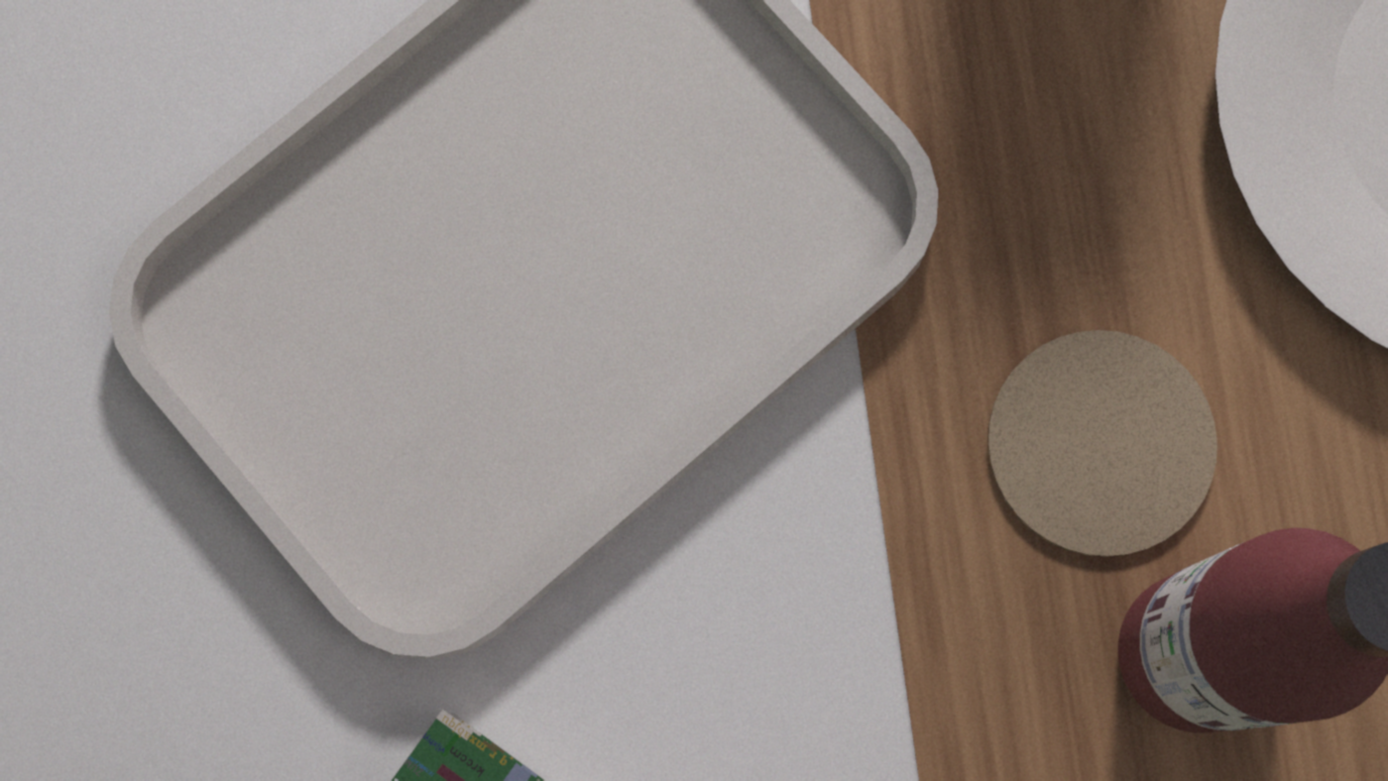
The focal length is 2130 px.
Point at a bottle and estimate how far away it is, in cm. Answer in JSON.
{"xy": [1261, 634], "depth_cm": 63.4}
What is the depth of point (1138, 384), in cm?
81.1
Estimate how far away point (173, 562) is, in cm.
80.2
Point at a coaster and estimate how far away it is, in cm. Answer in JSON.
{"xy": [1101, 443], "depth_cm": 80.7}
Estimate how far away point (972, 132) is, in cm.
83.3
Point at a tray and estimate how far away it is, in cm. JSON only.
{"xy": [516, 288], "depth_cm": 81.8}
